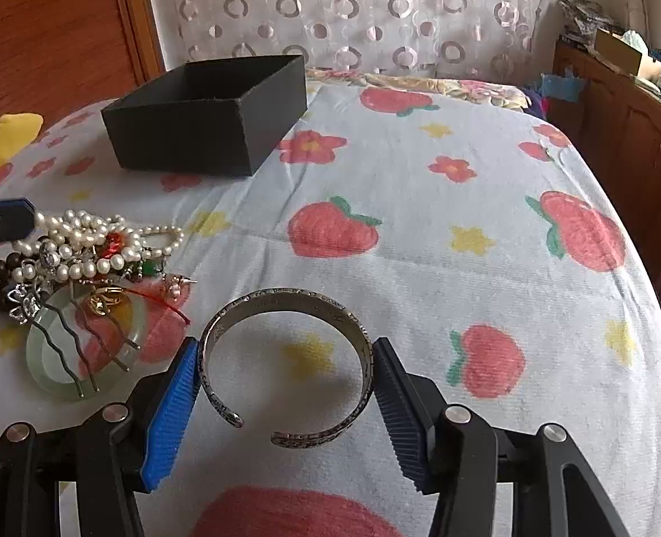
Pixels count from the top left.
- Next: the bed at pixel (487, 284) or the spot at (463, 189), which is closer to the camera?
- the bed at pixel (487, 284)
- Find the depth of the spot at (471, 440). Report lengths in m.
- about 0.069 meters
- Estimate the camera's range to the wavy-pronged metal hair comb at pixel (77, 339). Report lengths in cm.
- about 13.6 centimeters
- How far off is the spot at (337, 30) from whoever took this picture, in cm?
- about 167.3 centimeters
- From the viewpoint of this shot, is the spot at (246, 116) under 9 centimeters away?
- no
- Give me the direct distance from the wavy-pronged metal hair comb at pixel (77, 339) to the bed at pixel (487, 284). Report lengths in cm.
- about 20.3 centimeters
